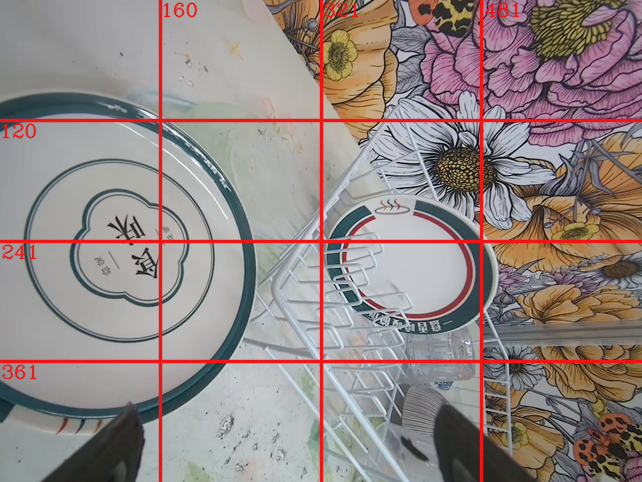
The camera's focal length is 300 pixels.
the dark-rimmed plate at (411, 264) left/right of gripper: right
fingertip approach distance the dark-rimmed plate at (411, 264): 9.2 inches
